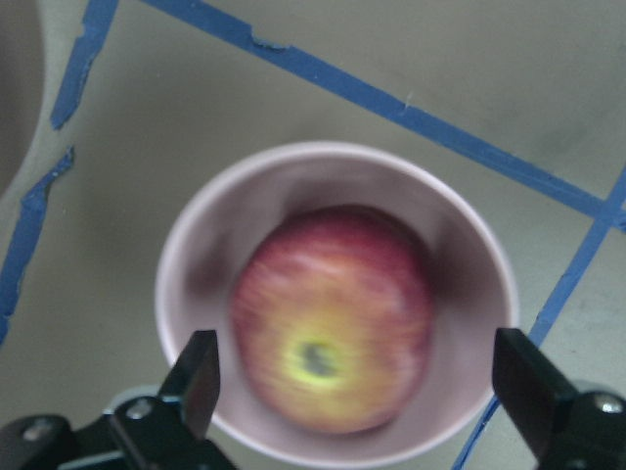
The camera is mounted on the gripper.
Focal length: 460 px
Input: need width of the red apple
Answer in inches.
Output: 3.1
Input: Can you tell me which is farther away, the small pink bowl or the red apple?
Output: small pink bowl
